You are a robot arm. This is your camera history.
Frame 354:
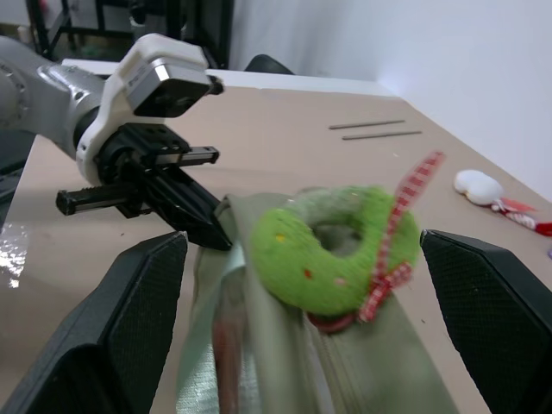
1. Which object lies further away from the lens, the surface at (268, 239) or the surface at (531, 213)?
surface at (531, 213)
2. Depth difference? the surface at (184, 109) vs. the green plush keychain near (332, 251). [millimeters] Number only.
87
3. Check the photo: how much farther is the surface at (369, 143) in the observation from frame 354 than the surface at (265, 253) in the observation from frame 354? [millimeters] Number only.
485
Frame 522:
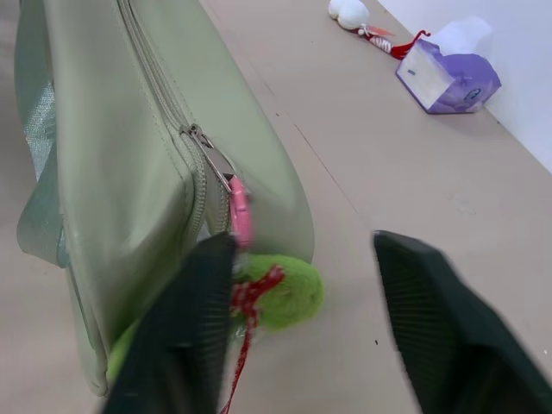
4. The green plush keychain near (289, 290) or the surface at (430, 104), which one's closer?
green plush keychain near (289, 290)
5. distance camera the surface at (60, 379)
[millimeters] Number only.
193
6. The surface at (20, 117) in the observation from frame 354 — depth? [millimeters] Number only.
234
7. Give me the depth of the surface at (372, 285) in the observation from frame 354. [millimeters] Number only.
120
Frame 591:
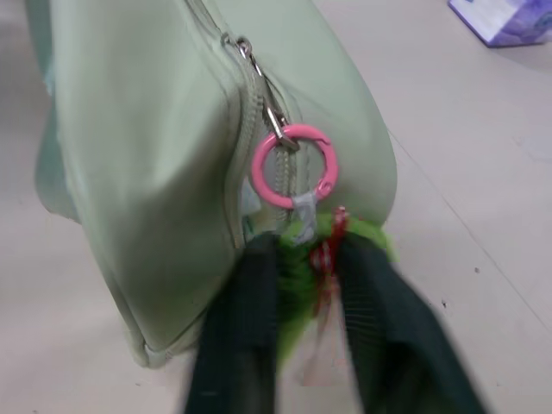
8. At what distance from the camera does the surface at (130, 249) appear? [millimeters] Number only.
76
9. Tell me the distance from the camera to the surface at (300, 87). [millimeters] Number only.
111
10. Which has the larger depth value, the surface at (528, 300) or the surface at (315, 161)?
surface at (528, 300)
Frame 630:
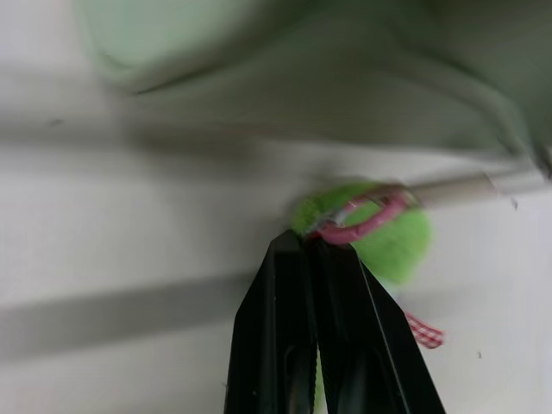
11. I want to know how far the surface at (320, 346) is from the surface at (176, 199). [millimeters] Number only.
51
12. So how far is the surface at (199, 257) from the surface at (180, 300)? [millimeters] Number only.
12
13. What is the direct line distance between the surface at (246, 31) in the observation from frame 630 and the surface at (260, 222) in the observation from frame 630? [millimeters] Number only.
52
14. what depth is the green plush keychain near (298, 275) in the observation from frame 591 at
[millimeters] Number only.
96
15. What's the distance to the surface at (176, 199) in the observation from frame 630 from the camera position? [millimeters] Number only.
90
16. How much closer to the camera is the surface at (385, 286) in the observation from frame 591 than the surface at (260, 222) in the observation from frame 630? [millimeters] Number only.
26
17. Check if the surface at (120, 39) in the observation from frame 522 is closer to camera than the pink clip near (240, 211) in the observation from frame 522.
nope
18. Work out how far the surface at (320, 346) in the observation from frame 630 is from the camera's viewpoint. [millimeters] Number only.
69
